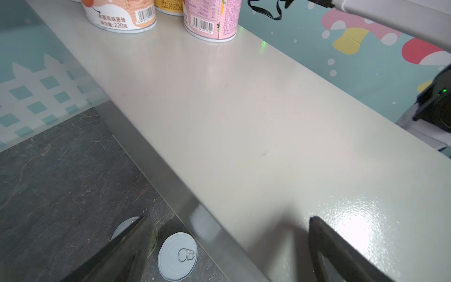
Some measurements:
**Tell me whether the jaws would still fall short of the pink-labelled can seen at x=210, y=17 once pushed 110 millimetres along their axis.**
yes

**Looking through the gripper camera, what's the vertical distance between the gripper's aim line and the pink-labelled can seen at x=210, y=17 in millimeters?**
up: 121

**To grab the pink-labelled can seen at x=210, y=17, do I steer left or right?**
left

